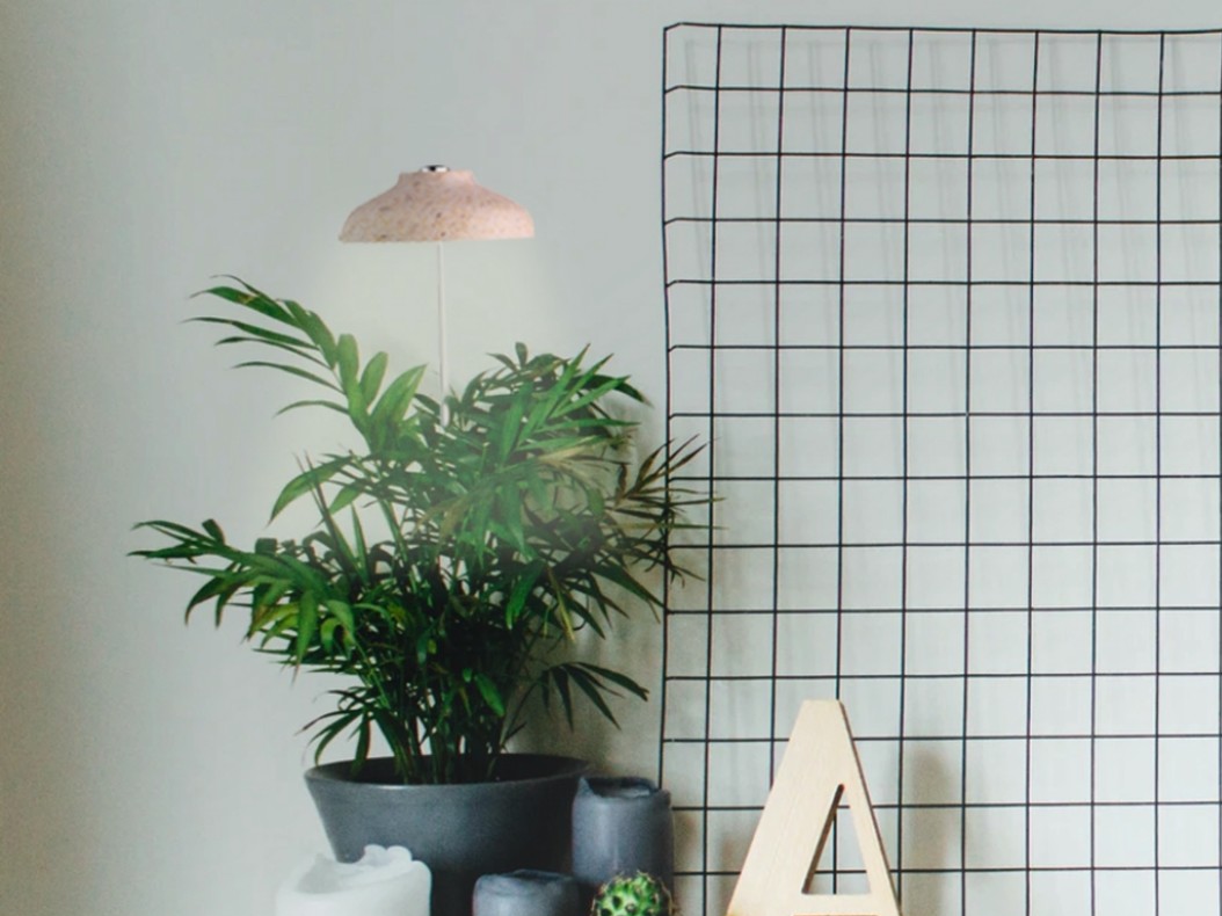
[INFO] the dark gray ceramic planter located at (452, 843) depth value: 4.5 ft.
